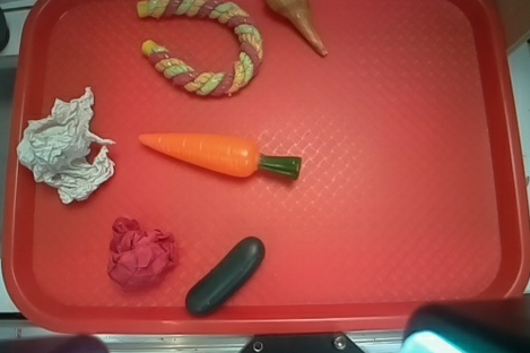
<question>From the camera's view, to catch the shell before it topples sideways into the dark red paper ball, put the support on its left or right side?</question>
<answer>left</answer>
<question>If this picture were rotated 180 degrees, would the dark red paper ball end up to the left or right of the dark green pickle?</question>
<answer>right</answer>
